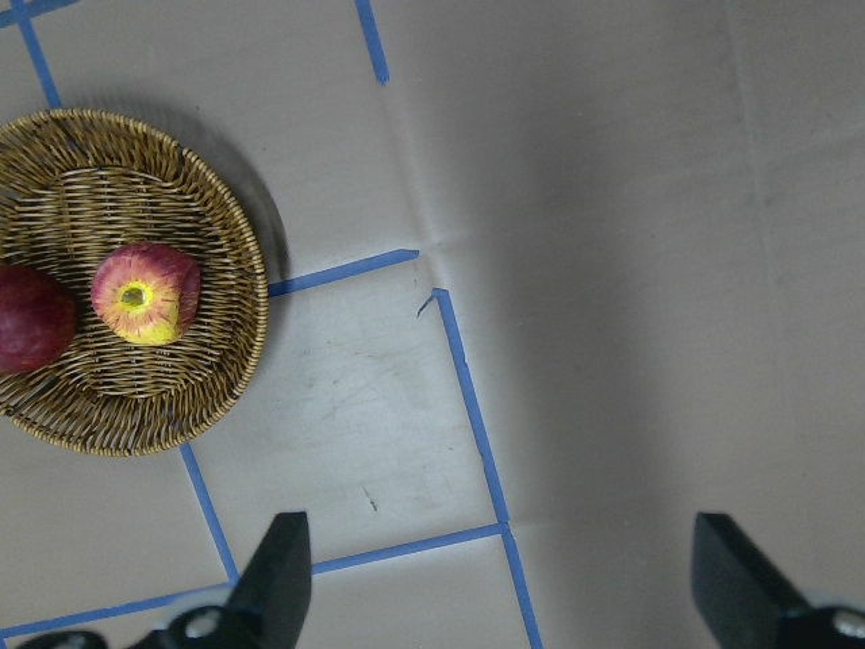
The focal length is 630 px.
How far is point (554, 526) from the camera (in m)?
0.52
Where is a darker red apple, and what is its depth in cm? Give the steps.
Position in the image: (37, 310)
Edges: (37, 271), (37, 368)
Apparent size = 368 - 271 = 97 px
Real size: about 6.8 cm
Distance = focal length * real size / apparent size = 630 * 6.8 / 97 = 44.2 cm
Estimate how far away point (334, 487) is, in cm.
51.8
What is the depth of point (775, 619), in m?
0.10
